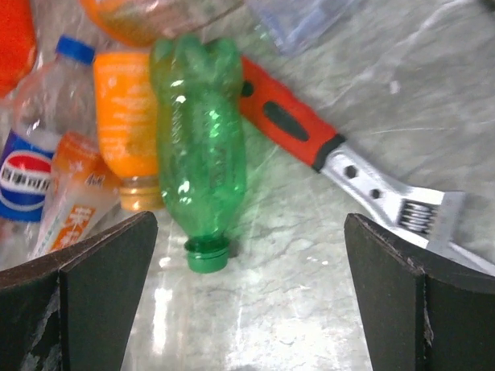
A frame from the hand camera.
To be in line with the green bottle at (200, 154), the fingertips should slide 3.4 cm left.
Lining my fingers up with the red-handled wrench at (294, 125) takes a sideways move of 2.6 cm right.
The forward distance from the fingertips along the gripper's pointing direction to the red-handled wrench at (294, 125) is 9.5 cm.
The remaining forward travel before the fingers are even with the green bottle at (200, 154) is 7.1 cm.
